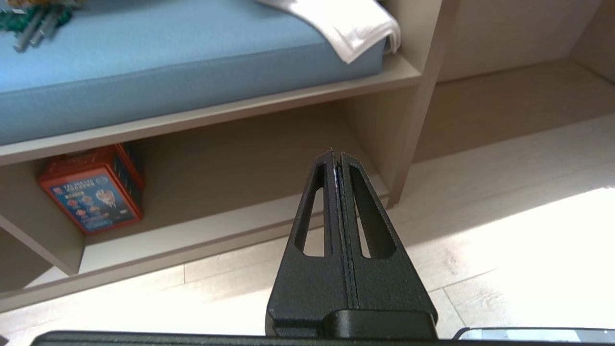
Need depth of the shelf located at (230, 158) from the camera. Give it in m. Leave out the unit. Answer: 0.927
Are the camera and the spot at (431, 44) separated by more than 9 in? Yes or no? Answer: yes
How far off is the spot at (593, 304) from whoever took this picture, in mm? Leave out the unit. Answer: 710
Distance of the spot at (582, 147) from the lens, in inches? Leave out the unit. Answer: 41.4
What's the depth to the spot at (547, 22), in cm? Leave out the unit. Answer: 125.5
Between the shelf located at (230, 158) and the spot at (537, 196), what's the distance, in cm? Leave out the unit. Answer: 91.3
